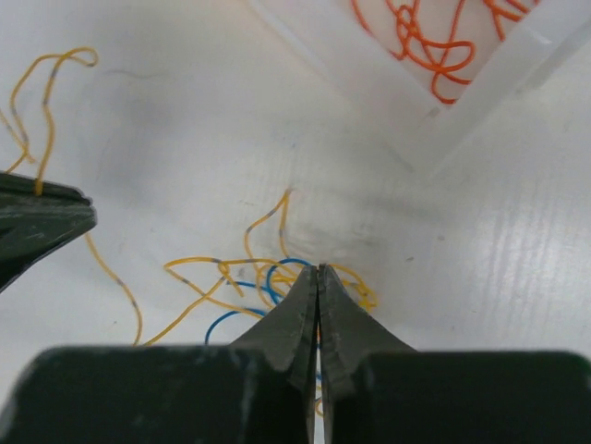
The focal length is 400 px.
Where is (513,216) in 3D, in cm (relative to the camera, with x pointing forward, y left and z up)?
(16.3, -9.3, 0.2)

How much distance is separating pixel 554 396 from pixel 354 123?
168 millimetres

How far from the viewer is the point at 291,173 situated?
7.76 inches

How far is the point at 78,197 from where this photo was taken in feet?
0.566

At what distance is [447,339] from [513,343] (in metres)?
0.028

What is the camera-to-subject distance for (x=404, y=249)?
0.180m

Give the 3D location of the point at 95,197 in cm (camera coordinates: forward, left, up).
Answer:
(23.9, 11.7, 1.5)

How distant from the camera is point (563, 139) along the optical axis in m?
0.155

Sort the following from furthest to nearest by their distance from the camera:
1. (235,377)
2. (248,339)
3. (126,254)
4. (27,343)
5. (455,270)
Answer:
(27,343)
(126,254)
(455,270)
(248,339)
(235,377)

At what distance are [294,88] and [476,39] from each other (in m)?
0.084

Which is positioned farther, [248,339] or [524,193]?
[524,193]

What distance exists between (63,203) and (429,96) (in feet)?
0.472

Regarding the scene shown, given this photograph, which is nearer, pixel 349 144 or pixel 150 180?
pixel 349 144

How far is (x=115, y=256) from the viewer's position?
23.6cm

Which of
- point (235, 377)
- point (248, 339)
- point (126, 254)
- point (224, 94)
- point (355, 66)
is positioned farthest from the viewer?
point (126, 254)

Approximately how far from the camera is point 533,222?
161 mm

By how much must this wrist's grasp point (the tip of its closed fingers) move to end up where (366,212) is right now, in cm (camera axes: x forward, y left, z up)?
(3.6, -2.6, 2.2)

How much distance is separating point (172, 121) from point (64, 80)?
0.260ft

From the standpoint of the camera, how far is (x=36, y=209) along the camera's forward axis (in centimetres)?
15.0

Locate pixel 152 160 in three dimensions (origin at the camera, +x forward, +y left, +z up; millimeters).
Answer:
(224, 79, 34)

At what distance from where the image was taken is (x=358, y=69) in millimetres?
145

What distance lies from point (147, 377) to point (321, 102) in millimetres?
175

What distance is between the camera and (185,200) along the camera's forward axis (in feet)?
0.717

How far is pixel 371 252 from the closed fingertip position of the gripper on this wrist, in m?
0.046

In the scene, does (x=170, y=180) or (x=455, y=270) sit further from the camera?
(x=170, y=180)

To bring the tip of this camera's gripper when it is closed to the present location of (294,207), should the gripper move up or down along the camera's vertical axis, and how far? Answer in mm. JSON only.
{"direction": "up", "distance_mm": 24}

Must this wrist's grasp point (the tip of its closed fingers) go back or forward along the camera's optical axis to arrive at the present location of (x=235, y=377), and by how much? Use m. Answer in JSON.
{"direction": "back", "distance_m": 0.118}
